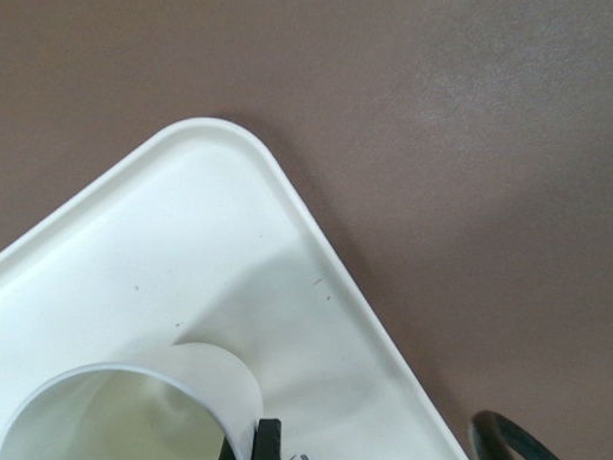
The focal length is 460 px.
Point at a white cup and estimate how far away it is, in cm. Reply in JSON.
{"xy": [143, 418], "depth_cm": 19.9}
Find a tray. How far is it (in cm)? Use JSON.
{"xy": [193, 243], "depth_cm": 19.8}
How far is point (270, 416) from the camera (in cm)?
20.7
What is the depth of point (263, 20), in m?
0.184
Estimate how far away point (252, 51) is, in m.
0.187
